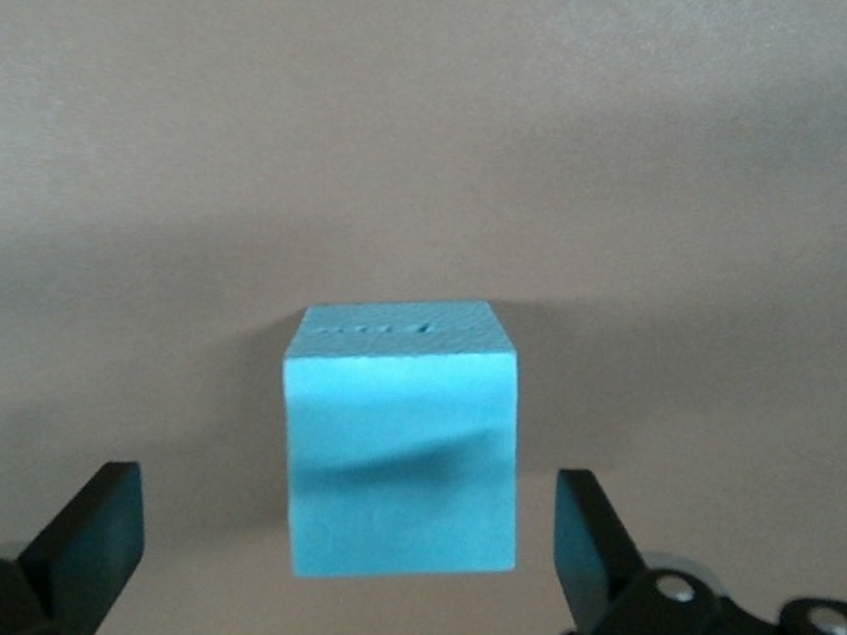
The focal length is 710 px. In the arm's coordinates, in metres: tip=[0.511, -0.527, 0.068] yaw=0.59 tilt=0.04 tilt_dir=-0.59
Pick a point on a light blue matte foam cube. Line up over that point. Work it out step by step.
Light blue matte foam cube: at (401, 439)
Where the gripper would land: (350, 493)
Error right in the picture ~ 0.012 m
Error up in the picture ~ 0.015 m
Picture right, in the arm's axes = (cos(yaw), sin(yaw)) = (cos(0.59), sin(0.59)) = (0.831, 0.556)
Picture up, in the arm's axes = (-sin(yaw), cos(yaw)) = (-0.556, 0.831)
Move = error right * picture right + error up * picture up = 0.012 * (0.831, 0.556) + 0.015 * (-0.556, 0.831) = (0.002, 0.019) m
New position = tip + move = (0.511, -0.527) + (0.002, 0.019) = (0.513, -0.508) m
Length of the move = sqrt(0.002**2 + 0.019**2) = 0.019 m
Lined up before moving (within 0.02 m)? 0.019 < 0.02, so yes
